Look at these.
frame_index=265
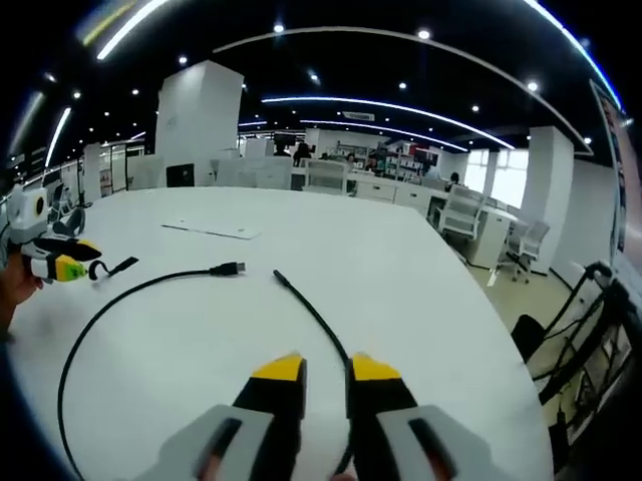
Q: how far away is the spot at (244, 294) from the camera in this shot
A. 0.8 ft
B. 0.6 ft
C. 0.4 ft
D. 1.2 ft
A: A.
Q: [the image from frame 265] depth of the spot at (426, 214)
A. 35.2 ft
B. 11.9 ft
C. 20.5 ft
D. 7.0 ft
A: D.
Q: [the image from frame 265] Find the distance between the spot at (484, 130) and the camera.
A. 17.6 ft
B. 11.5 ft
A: B.
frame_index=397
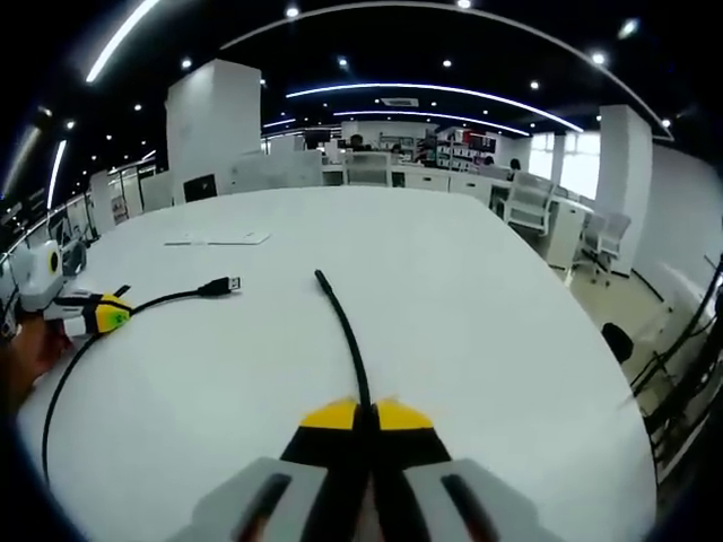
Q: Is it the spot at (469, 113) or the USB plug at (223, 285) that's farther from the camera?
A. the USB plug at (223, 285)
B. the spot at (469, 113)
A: B.
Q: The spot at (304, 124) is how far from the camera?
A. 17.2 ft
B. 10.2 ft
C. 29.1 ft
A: A.
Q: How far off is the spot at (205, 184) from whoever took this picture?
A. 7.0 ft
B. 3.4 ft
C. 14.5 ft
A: A.
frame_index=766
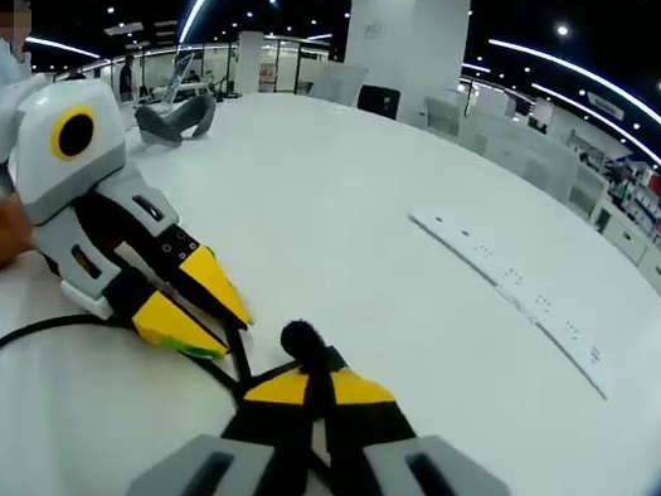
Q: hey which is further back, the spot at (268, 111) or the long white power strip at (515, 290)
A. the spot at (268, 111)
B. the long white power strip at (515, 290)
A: A.
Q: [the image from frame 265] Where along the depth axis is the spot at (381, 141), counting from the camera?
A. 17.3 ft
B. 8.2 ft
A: A.
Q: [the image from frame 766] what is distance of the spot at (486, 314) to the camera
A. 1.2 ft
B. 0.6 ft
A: B.
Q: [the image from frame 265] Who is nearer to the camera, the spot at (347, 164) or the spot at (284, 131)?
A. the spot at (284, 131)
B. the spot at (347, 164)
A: B.
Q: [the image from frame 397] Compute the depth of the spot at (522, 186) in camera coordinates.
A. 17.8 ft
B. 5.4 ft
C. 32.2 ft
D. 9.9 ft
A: B.
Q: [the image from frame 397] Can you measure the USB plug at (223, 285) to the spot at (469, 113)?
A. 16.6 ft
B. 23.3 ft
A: B.
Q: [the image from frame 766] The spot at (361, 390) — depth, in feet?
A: 0.3 ft.
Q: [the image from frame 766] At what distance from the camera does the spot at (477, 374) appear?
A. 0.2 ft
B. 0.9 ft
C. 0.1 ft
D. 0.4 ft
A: D.
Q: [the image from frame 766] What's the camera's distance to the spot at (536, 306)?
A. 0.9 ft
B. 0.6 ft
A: B.
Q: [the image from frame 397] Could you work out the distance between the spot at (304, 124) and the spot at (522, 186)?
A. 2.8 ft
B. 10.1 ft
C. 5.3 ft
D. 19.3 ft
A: D.
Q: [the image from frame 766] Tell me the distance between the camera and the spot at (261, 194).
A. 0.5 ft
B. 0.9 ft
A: B.
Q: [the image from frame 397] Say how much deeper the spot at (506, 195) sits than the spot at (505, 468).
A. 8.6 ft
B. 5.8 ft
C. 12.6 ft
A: B.
